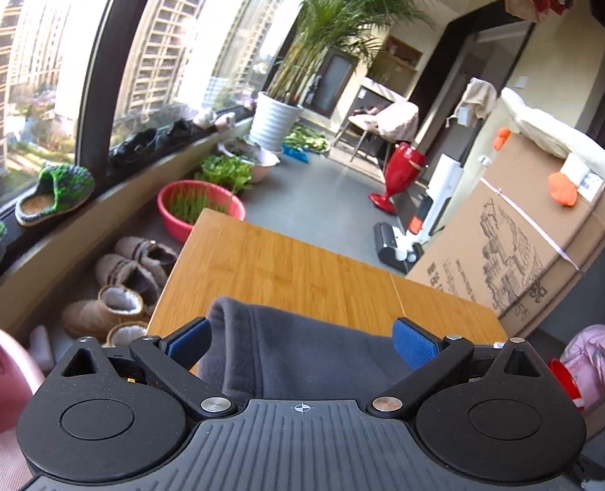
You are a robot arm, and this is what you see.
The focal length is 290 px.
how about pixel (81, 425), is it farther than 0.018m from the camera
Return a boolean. True
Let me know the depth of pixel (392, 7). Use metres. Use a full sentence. Pixel (392, 7) sits 1.28m from the camera.
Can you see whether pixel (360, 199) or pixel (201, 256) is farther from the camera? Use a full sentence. Of pixel (360, 199) and pixel (201, 256), the one farther from the camera is pixel (360, 199).
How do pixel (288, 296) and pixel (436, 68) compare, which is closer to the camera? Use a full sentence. Looking at pixel (288, 296) and pixel (436, 68), the camera sits closer to pixel (288, 296).
